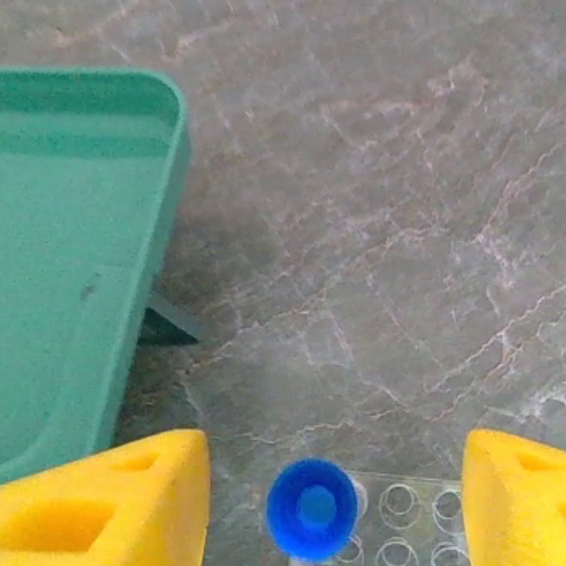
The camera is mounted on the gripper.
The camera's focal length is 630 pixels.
In the approach direction, what's the distance between the fingertips and the blue cap?
I'd say 0.7 centimeters.

If I want the fingers aimed exactly at the blue cap, how do I shift them without going forward?
Correction is 0.4 centimeters to the left and 1.7 centimeters down.

